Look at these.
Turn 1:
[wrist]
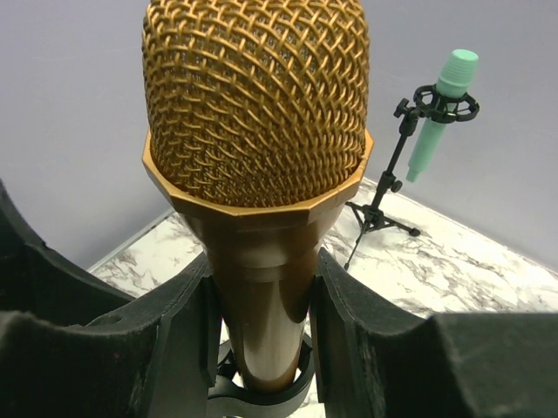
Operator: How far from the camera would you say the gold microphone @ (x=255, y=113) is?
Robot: 6.1 centimeters
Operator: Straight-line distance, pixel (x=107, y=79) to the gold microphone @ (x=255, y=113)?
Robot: 50.7 centimeters
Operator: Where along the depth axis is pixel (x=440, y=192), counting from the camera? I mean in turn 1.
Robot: 72.1 centimeters
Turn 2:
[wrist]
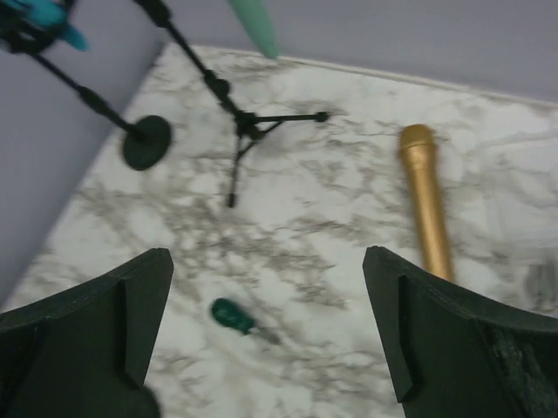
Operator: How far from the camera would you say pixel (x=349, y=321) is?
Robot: 40.6 centimeters
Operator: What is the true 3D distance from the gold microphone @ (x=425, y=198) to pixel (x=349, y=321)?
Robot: 16.9 centimeters
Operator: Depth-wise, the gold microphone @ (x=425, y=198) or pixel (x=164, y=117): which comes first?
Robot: the gold microphone @ (x=425, y=198)
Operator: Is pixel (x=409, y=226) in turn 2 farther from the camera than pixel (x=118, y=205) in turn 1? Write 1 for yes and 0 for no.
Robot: 0
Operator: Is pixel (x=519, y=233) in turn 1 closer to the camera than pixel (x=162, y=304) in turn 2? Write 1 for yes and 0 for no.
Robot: 0
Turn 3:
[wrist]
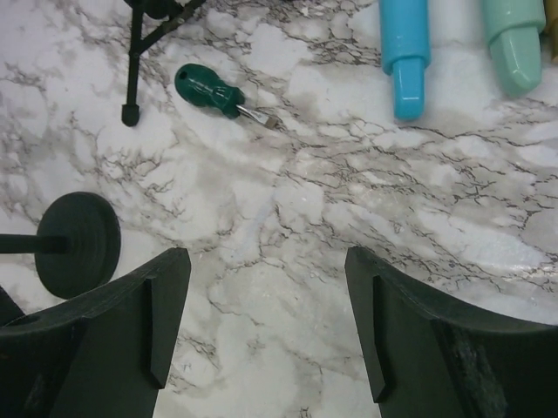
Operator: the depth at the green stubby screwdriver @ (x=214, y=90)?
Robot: 27.6 centimeters
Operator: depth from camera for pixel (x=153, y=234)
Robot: 31.7 centimeters
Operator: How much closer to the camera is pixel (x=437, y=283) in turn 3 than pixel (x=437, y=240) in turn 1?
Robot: 46.2 centimeters
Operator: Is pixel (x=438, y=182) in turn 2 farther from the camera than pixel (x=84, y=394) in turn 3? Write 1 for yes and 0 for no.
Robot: 1
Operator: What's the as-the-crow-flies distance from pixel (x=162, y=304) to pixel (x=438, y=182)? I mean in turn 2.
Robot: 35.6 centimeters
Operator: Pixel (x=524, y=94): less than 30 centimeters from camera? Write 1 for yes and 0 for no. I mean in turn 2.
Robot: 0
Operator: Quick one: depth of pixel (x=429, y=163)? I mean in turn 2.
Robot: 39.9 centimeters
